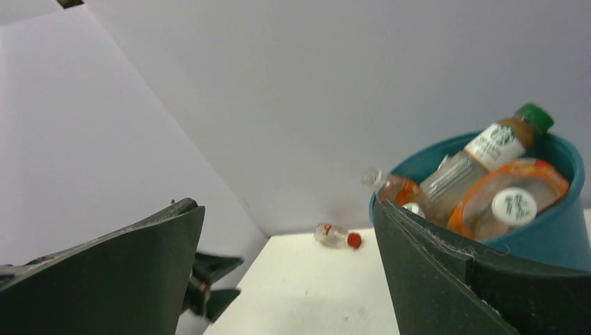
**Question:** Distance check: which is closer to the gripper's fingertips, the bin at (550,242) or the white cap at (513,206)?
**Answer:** white cap

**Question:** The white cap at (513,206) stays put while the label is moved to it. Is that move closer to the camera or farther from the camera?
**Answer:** closer

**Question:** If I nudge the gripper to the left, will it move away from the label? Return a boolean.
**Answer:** true

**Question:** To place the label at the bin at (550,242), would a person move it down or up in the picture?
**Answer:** down

